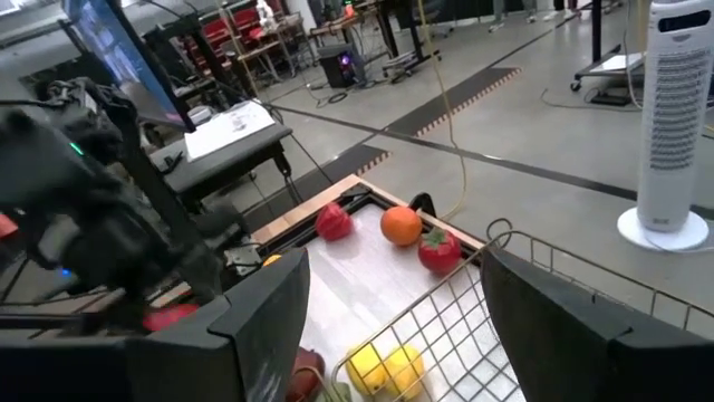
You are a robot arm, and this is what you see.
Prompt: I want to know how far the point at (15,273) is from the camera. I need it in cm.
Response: approximately 353.2 cm

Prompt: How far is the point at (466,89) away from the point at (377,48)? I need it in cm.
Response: approximately 201.9 cm

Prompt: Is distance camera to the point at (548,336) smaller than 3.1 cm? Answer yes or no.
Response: no

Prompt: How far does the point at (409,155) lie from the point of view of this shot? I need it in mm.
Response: approximately 3134 mm

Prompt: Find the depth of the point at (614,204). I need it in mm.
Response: approximately 1880 mm

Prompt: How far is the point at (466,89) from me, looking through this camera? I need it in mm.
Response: approximately 3985 mm

